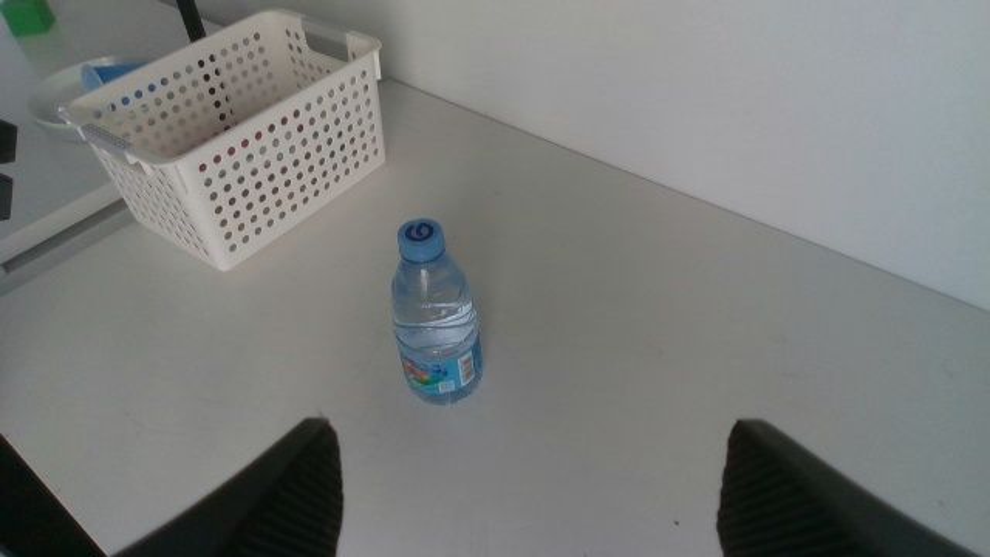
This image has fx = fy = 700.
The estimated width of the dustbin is 29.5cm.
